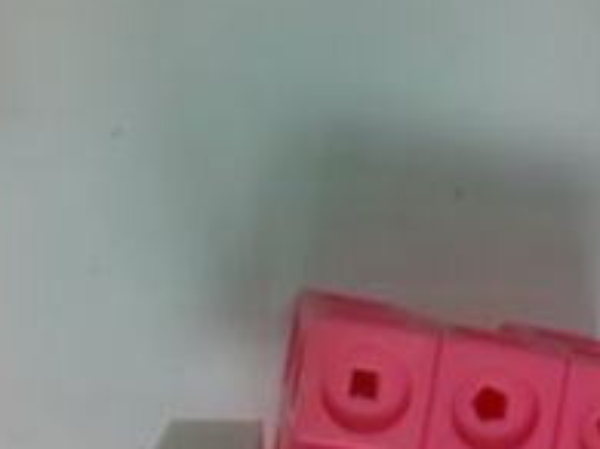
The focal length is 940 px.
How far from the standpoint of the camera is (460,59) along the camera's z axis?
7.10 inches

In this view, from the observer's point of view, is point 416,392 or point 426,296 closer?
point 416,392

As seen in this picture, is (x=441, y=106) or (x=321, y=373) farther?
(x=441, y=106)

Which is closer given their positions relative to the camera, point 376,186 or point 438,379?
point 438,379

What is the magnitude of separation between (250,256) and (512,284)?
51 mm

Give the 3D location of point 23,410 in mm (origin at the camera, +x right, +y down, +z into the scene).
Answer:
(-52, 35, 179)

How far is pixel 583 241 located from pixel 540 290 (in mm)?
13

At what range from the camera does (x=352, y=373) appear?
0.145m

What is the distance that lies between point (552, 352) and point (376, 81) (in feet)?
0.202

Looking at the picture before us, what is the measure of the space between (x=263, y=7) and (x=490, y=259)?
0.065m

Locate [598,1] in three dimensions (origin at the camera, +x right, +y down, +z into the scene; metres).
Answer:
(0.057, -0.043, 0.181)

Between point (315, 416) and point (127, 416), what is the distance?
0.169 feet

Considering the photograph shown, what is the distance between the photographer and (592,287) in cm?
18.4

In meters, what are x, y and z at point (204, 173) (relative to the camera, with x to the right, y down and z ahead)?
(-0.018, -0.010, 0.179)

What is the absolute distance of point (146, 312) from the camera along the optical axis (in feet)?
0.588

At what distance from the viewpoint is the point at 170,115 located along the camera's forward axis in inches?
7.00

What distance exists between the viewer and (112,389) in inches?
7.07

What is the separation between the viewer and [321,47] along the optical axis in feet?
0.587

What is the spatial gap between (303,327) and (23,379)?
0.059m

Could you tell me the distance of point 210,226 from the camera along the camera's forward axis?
17.9 centimetres

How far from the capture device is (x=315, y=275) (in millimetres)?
181
